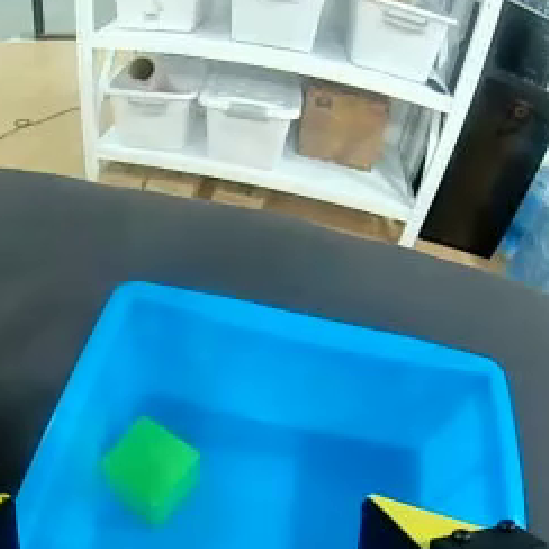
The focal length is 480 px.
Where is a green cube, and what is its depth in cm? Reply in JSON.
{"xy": [149, 466], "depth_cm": 18.1}
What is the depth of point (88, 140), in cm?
144.1
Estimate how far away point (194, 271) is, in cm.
30.1
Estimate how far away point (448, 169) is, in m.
1.276
